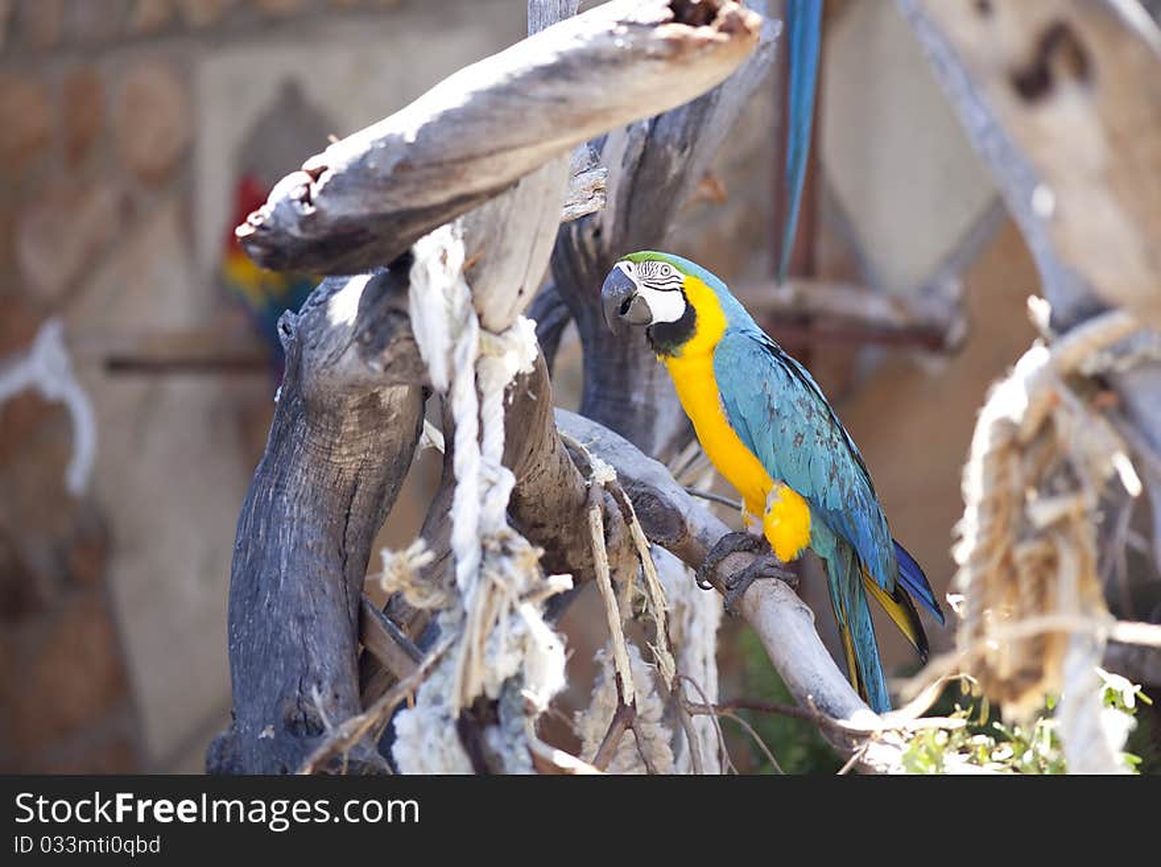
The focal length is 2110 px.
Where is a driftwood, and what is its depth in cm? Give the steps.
Pixel: (317, 523)
Edges: (265, 772), (368, 277)
Span in pixels = √((368 - 265)² + (772 - 277)²) = 506 px
Actual span ≈ 42.9 cm
Depth = focal length · actual span / span in pixels = 2110 · 42.9 / 506 = 178.9 cm
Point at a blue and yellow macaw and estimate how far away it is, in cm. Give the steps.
Pixel: (776, 450)
Edges: (641, 252), (922, 652)
Span in pixels = √((922 - 641)² + (652 - 252)²) = 489 px
Actual span ≈ 51.7 cm
Depth = focal length · actual span / span in pixels = 2110 · 51.7 / 489 = 223.1 cm
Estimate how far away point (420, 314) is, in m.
1.636
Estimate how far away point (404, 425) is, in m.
1.835
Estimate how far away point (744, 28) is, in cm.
156.8
